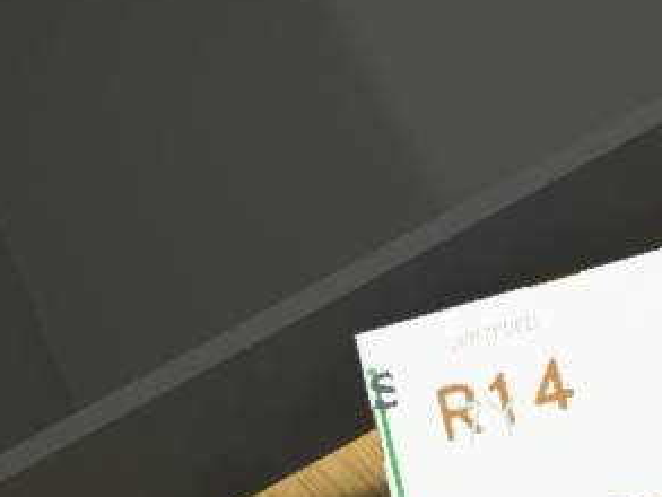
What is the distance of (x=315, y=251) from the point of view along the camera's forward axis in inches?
21.44

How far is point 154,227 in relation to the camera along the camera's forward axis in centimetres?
56.2

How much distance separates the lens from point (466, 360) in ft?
1.211

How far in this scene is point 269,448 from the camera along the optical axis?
1.603 feet

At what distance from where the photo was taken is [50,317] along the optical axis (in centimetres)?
55.9

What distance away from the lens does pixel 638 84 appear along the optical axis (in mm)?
538
